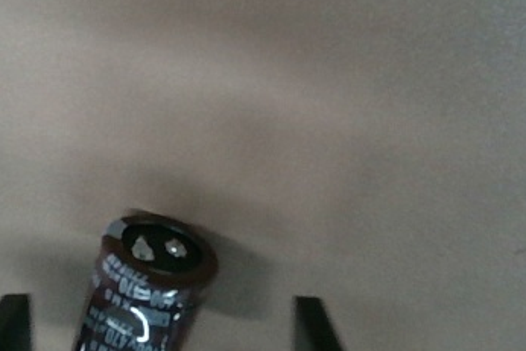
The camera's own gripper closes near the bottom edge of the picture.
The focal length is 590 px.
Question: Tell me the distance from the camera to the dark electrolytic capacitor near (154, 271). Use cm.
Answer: Around 13.9 centimetres.

